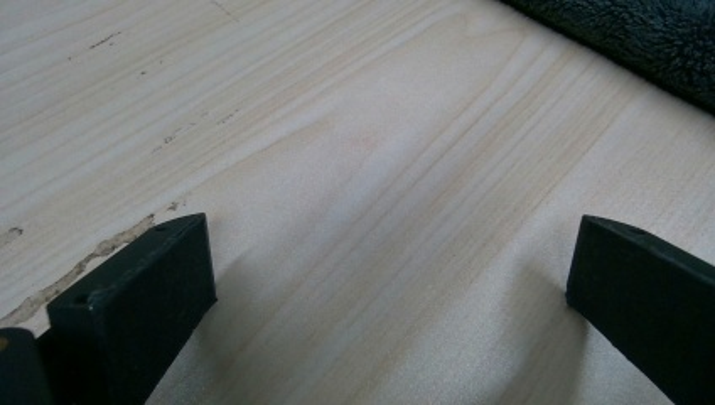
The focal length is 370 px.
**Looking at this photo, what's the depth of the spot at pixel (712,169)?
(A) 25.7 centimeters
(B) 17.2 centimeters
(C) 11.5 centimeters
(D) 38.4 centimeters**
C

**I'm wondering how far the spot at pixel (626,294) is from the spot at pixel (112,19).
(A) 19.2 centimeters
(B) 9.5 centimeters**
A

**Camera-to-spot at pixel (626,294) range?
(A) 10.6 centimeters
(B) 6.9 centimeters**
B

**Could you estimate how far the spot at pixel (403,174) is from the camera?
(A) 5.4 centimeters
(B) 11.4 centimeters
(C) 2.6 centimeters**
B

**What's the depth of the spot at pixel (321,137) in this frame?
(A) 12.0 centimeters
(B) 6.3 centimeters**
A

